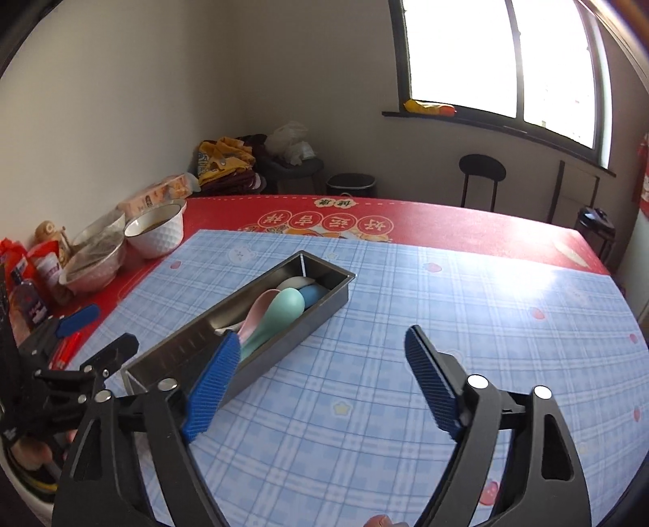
Operator: What is the distance between the tray at (283,345) and the spot at (482,150), measured point to point? (Unit: centimetres) Number only.
Robot: 128.4
Operator: In terms of depth, which comes first from the camera: the spot at (409,70) or the tray at (283,345)?
Robot: tray at (283,345)
Operator: Camera distance of the spot at (304,340)? (Unit: centimetres) Number only.
Robot: 27.3
Operator: the spot at (301,426) further than 26 cm from cam
Return a boolean.
Robot: False
Operator: Tell me the distance from the viewpoint to the spot at (305,256). (Unit: centimetres) Number only.
Robot: 34.0
Operator: Find which of the spot at (368,405) and the spot at (482,150) lies farther from the camera.
Robot: spot at (482,150)
Operator: depth of the spot at (388,160)
(Unit: centimetres) Number only.
Robot: 114.6
Operator: What's the spatial distance between the spot at (305,256) and the spot at (304,340)? (Unit: centimetres) Number only.
Robot: 11.8
